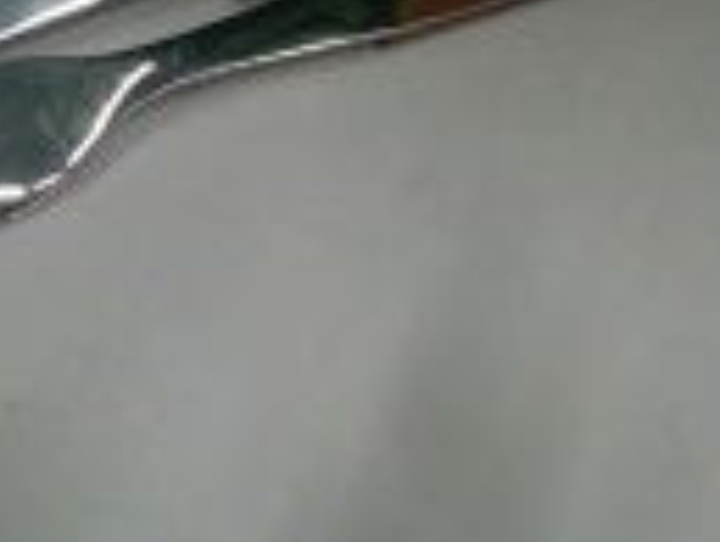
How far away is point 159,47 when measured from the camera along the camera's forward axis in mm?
164

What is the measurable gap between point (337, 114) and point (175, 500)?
6.0 centimetres

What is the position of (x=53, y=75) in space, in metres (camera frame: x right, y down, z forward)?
(-0.041, -0.026, 0.158)

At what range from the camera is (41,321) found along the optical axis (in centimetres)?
14.2

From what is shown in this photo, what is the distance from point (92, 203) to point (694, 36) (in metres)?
0.10

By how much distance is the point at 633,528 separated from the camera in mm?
149

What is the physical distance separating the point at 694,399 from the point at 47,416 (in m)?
0.08

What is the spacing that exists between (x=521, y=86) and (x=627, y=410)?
50mm

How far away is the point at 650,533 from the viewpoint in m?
0.15

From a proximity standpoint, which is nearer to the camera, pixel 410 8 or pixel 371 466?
pixel 371 466

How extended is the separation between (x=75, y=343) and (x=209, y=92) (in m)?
0.04

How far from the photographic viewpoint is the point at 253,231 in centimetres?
15.6

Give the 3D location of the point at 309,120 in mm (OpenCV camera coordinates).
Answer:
(-7, -21, 168)

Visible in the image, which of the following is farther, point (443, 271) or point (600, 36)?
point (600, 36)

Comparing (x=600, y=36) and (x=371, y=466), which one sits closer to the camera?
(x=371, y=466)

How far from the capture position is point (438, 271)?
0.16 meters

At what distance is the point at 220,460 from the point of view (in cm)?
14.0

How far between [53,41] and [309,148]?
0.04 meters

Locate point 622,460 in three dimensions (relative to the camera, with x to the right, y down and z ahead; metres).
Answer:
(0.029, 0.021, 0.153)

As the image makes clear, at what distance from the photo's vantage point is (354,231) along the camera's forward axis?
16.0cm

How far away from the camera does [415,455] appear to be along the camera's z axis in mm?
147
